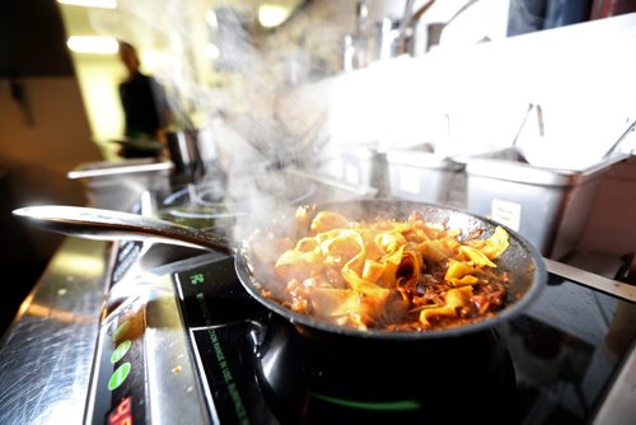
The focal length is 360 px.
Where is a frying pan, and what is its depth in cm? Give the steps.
Position in the image: (178, 234)
Opposite edges: (14, 211), (545, 280)
Size in pixels = √((545 - 14)² + (280 - 211)²) = 535 px
Physical size ≈ 48.4 cm
Depth = focal length · physical size / size in pixels = 360 · 48.4 / 535 = 32.6 cm
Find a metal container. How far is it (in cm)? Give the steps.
Position in the image: (533, 197)
Opposite edges: (454, 159), (589, 214)
Size in pixels = √((589 - 454)² + (214 - 159)²) = 146 px
Physical size ≈ 16.4 cm
Depth = focal length · physical size / size in pixels = 360 · 16.4 / 146 = 40.4 cm
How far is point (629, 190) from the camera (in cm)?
43.0
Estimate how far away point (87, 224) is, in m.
0.323
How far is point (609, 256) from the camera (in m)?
0.456
